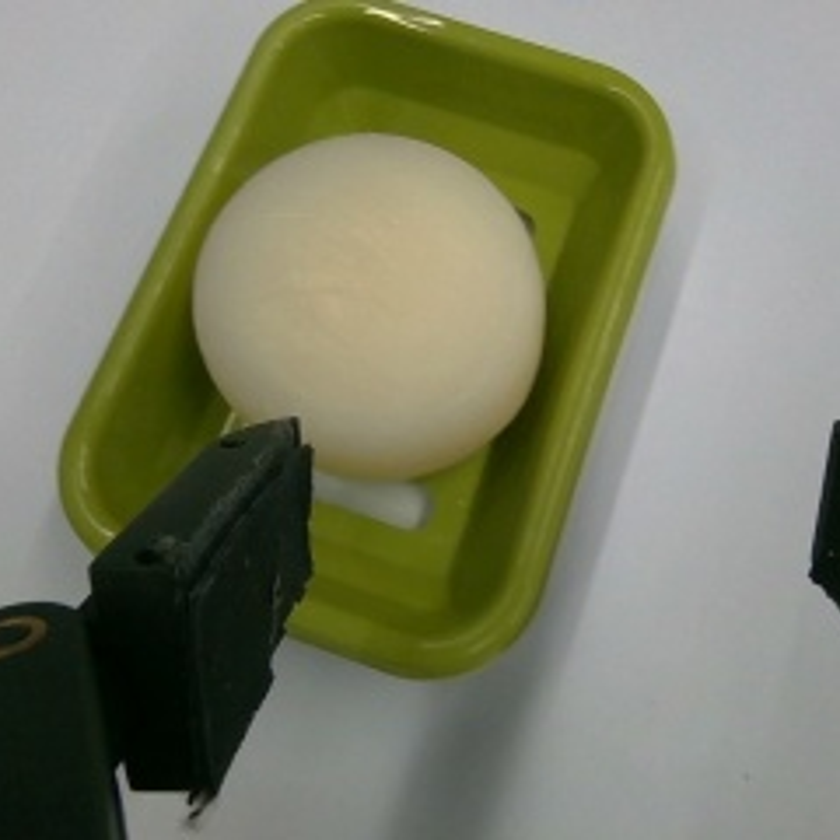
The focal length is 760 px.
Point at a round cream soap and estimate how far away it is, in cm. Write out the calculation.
Position in the image: (369, 281)
Edge pixels: (230, 206), (521, 400)
Apparent span = sqrt((521 - 230)^2 + (400 - 206)^2) = 350 px
True span ≈ 6.5 cm
Distance = focal length * true span / apparent span = 760 * 6.5 / 350 = 14.1 cm
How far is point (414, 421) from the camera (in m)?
0.136
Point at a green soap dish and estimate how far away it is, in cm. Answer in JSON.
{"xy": [421, 600], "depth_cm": 15.8}
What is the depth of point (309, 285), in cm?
13.5
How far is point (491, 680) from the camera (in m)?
0.164
